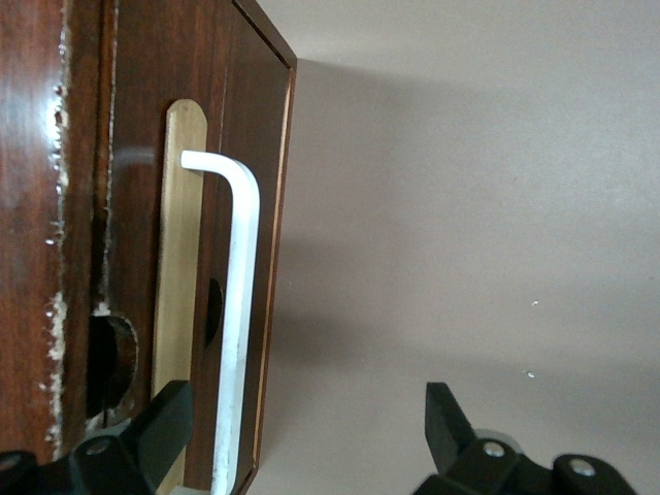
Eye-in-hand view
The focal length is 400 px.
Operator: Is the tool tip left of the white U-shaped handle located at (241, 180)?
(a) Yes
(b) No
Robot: b
